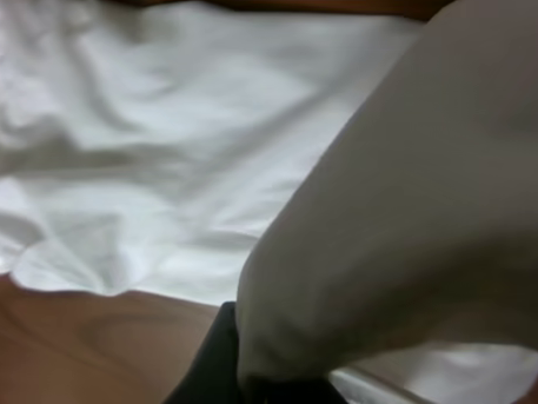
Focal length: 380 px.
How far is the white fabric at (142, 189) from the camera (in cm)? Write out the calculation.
True size ≈ 19.5 cm
Opposite edges: (133, 289), (159, 7)
Size in pixels = sqrt((159 - 133)^2 + (289 - 7)^2) = 283 px
Depth = focal length * true size / size in pixels = 380 * 19.5 / 283 = 26.2 cm
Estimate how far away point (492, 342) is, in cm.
22.3
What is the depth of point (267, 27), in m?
0.209
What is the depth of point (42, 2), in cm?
24.2
